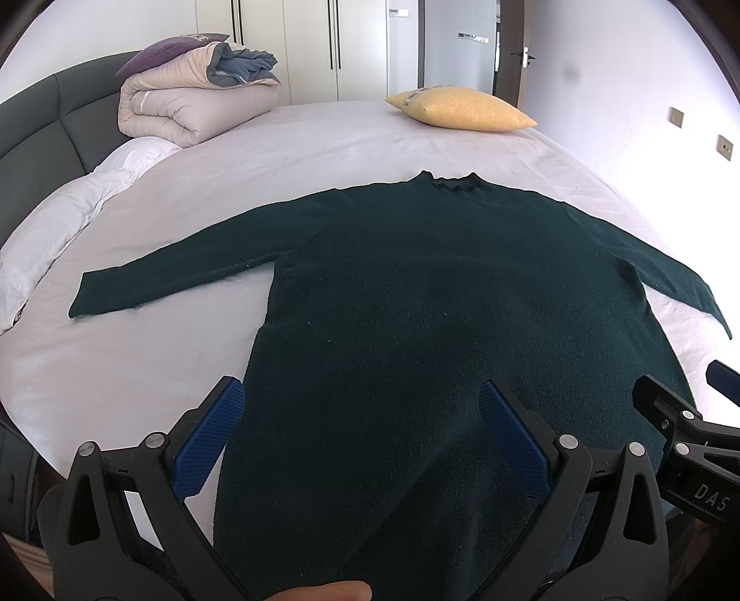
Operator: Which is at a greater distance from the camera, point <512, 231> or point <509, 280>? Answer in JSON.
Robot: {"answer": "point <512, 231>"}
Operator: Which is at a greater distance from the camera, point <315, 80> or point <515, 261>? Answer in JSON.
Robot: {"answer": "point <315, 80>"}
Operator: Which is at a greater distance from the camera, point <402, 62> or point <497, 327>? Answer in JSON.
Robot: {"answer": "point <402, 62>"}
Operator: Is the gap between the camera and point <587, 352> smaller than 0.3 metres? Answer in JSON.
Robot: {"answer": true}
